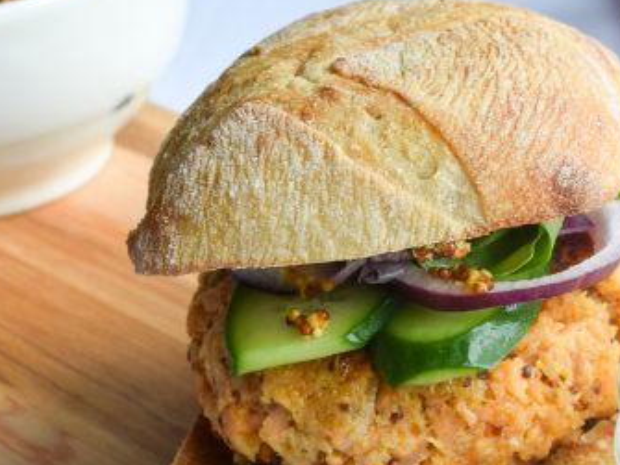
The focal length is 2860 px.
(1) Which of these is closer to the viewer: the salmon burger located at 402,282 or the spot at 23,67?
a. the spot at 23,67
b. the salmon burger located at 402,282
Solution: b
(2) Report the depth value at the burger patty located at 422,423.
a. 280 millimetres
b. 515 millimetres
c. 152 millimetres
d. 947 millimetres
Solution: b
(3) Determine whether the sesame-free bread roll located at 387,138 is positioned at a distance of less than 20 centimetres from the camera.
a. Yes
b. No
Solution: b
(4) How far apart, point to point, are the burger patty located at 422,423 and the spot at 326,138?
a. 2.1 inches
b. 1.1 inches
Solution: a
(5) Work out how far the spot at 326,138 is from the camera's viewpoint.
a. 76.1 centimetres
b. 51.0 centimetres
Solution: b
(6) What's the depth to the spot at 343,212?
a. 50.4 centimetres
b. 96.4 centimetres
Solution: a
